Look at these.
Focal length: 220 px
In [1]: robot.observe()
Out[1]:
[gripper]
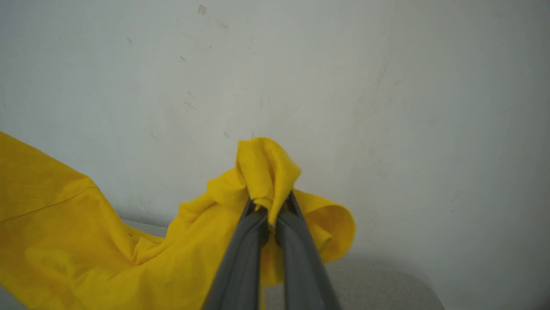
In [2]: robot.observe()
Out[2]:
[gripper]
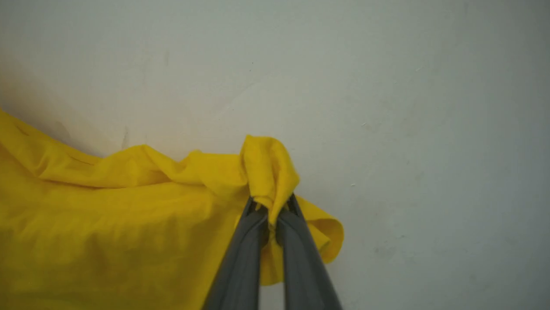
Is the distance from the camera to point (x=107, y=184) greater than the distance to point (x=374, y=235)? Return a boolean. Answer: False
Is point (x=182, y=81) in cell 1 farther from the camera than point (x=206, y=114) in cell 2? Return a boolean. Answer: True
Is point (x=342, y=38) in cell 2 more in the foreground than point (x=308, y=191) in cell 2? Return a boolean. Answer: True
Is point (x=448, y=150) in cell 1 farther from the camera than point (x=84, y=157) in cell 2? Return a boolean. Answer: True
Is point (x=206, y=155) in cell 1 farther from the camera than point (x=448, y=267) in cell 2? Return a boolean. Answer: True
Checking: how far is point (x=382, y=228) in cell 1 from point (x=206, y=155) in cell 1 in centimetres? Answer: 47.2 centimetres.
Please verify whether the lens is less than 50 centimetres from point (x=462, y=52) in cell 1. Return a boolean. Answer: True
